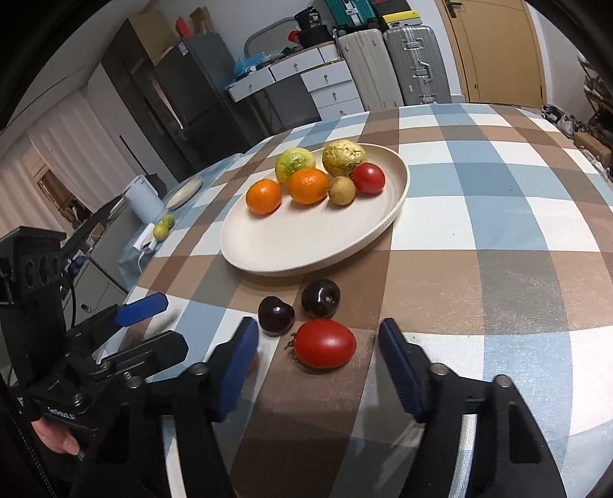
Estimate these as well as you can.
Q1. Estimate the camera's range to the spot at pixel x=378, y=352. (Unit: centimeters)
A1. 13 cm

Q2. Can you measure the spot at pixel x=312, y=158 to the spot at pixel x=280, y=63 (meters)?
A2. 1.88 m

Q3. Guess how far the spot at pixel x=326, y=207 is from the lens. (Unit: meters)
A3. 0.24 m

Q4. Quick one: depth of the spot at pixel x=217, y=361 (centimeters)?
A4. 8 cm

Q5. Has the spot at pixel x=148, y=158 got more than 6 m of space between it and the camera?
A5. no

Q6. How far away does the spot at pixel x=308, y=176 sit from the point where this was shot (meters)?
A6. 0.23 m

